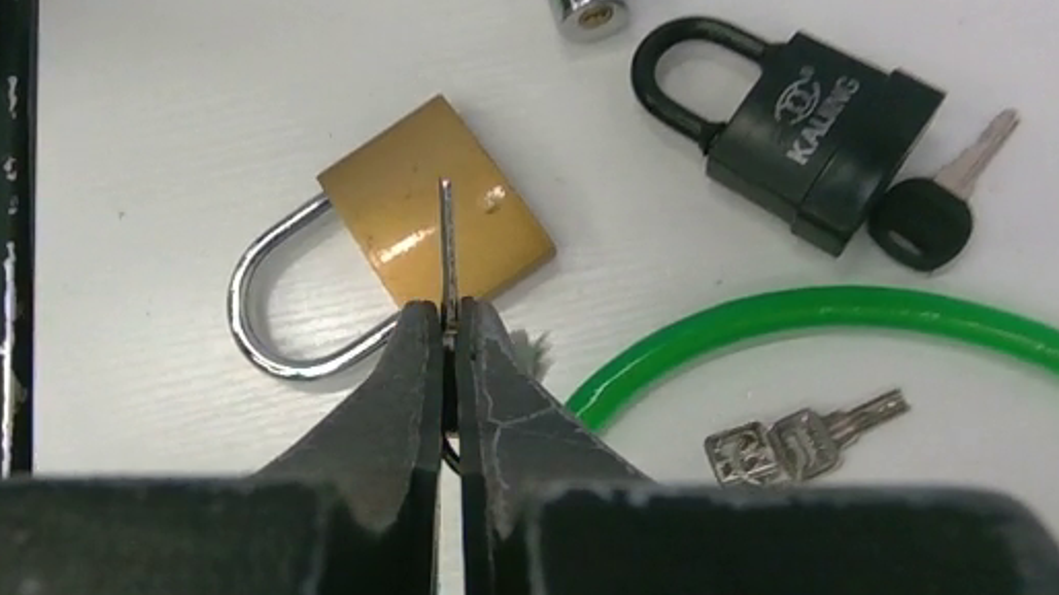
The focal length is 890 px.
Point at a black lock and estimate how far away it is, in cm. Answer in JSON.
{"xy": [810, 147], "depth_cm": 25.7}
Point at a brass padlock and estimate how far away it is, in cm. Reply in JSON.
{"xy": [380, 184], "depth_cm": 28.5}
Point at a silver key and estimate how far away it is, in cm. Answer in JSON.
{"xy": [961, 171], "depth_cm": 27.2}
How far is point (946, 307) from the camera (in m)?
0.252
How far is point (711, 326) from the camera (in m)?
0.261
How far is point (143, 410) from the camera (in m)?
0.288
